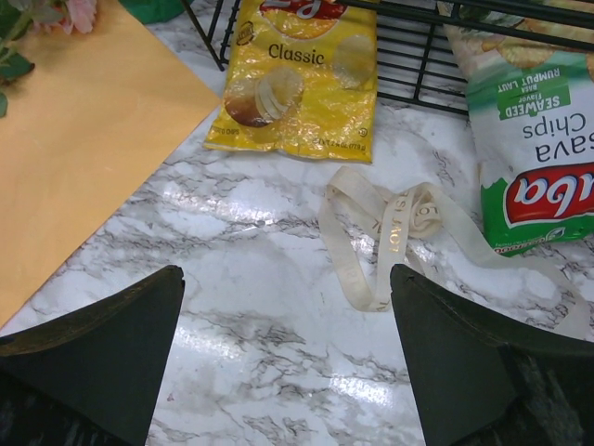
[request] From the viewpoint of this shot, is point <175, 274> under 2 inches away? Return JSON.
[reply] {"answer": false}
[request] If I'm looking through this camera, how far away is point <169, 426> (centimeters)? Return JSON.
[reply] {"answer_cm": 38}
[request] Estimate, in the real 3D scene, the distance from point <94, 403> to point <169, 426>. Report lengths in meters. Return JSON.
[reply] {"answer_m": 0.35}
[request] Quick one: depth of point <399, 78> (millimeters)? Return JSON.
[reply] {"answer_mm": 383}
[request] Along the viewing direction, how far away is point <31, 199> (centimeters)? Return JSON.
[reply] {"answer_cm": 41}
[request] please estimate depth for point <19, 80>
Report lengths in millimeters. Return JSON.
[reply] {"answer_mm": 427}
